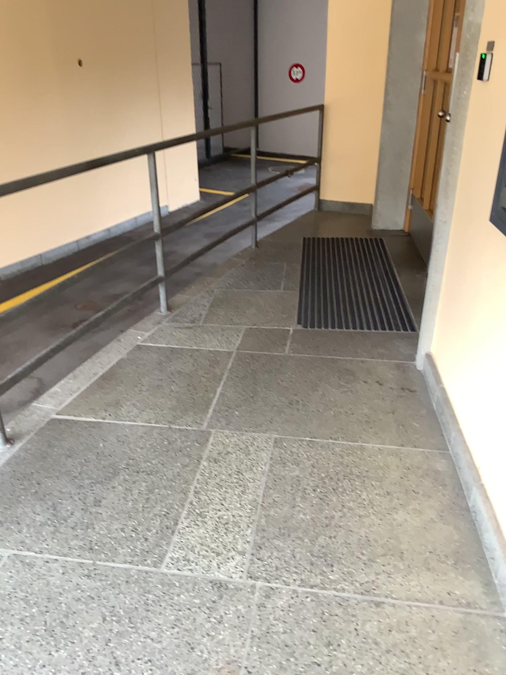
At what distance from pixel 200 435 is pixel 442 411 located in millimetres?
946

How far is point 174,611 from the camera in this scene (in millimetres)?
1495

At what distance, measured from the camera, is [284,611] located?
1492 mm

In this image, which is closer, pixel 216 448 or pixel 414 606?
pixel 414 606

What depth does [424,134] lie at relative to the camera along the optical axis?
408 centimetres

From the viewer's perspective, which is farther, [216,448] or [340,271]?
[340,271]

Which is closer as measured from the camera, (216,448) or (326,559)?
(326,559)

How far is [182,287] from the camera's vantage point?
137 inches

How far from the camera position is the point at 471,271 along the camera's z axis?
6.97 feet

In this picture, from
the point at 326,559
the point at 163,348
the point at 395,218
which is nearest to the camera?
the point at 326,559

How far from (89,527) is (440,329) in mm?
1484

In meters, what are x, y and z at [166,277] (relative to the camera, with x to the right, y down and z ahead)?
(-0.51, -0.32, 3.34)

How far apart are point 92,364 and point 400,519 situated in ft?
5.31

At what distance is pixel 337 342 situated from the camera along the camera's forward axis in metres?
2.91

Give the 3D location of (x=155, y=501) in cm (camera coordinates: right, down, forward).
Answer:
(-32, 57, 188)

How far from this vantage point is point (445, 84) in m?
3.90

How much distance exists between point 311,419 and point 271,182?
2.79m

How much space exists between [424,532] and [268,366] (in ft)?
3.80

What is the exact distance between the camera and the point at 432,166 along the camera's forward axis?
4.10m

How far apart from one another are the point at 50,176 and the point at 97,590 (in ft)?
4.96

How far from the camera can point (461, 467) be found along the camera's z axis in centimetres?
194

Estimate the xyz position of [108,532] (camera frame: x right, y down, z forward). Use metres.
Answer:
(-0.45, 0.63, 1.75)

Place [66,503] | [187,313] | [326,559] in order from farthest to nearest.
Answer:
[187,313] > [66,503] > [326,559]
